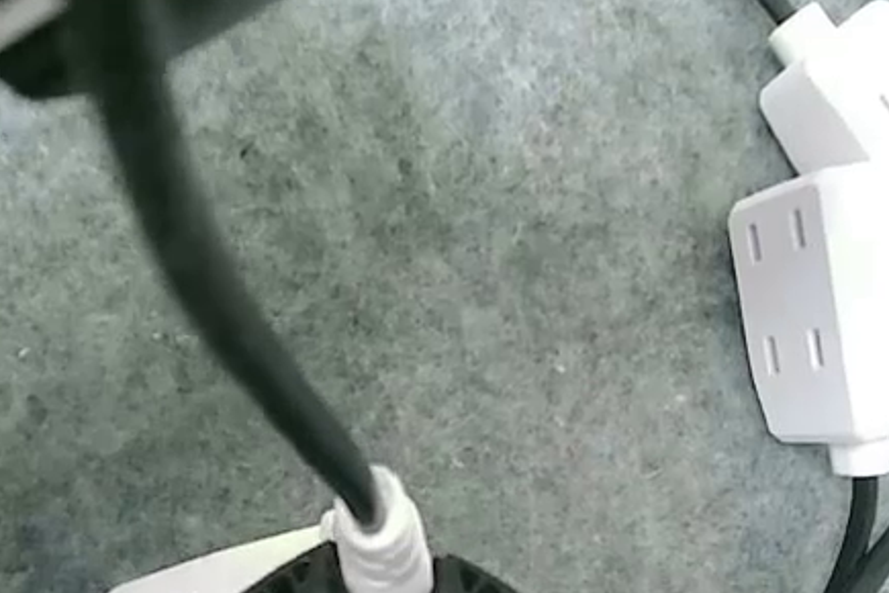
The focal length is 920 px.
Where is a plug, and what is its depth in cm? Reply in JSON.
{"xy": [865, 90], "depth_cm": 17.5}
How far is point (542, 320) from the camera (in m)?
0.17
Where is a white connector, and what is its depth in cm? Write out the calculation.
Location: (832, 285)
Edges: (816, 173), (862, 476)
Span in pixels = sqrt((862 - 816)^2 + (476 - 173)^2) = 306 px
Actual span: about 5.7 cm
Depth = focal length * actual span / span in pixels = 920 * 5.7 / 306 = 17.1 cm
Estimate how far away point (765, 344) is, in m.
0.18
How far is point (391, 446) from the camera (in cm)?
16.6
